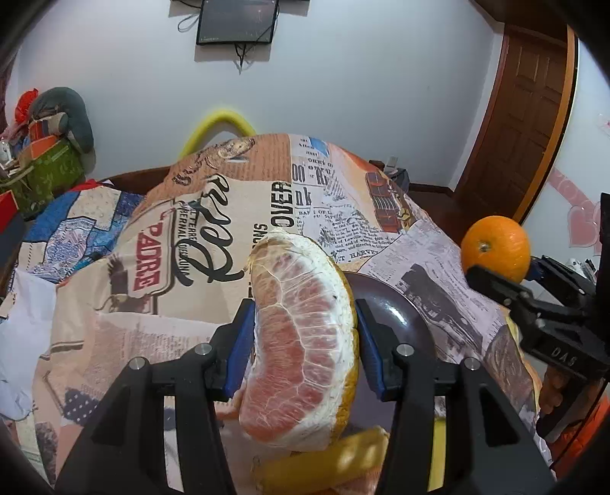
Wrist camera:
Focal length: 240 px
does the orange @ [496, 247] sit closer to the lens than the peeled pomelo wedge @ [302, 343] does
Nope

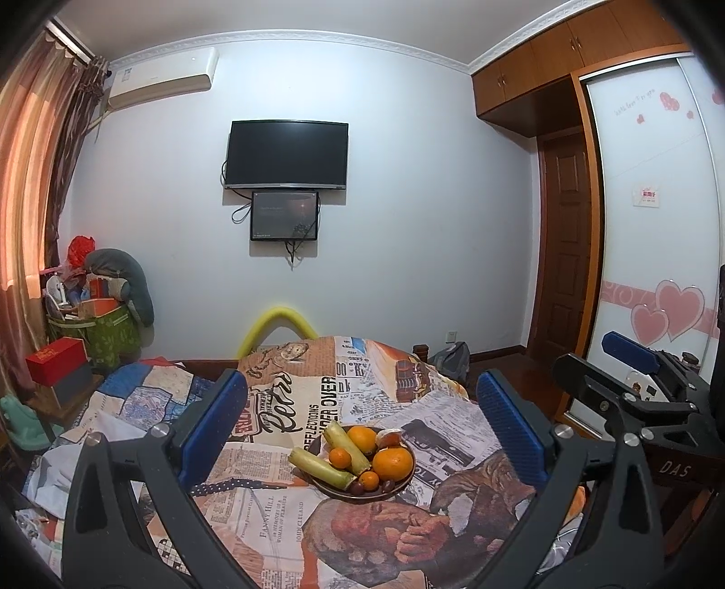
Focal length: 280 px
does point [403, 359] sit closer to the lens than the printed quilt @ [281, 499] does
Nope

